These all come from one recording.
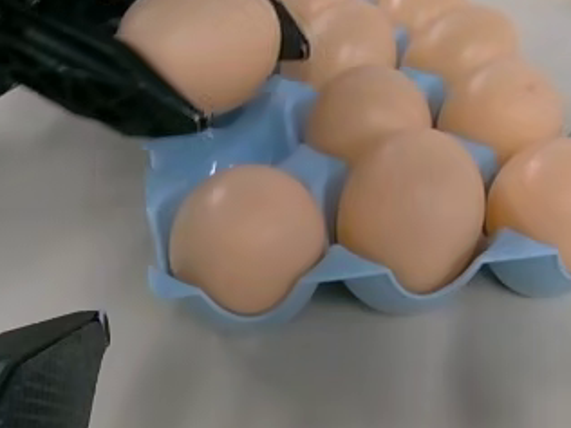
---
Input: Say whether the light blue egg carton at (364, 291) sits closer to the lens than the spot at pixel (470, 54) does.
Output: Yep.
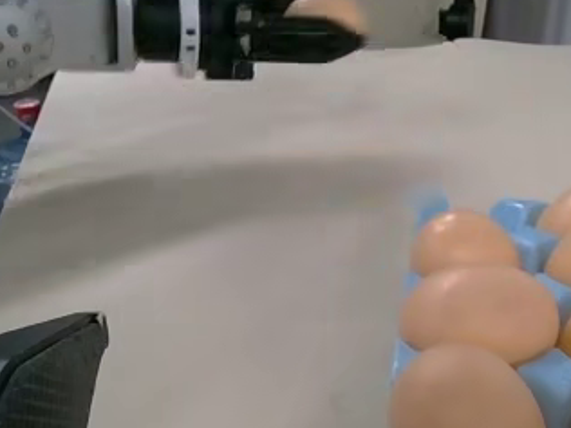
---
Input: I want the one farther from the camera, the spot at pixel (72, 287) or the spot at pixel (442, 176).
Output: The spot at pixel (442, 176).
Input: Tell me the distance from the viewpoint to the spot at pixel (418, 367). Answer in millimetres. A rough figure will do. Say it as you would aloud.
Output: One hundred ninety-three millimetres.
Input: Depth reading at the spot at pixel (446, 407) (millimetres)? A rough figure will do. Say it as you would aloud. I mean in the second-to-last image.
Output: One hundred seventy-nine millimetres.
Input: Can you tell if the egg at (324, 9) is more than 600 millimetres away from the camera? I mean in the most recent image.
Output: Nope.
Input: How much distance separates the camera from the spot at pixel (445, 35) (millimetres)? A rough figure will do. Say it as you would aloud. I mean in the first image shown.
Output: Two hundred eighty-seven millimetres.
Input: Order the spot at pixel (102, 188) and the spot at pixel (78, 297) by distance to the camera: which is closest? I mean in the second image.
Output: The spot at pixel (78, 297).
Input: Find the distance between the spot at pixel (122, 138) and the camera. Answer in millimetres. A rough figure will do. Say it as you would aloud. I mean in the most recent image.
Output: Five hundred four millimetres.
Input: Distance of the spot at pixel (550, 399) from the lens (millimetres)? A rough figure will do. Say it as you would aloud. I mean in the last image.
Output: One hundred ninety-five millimetres.
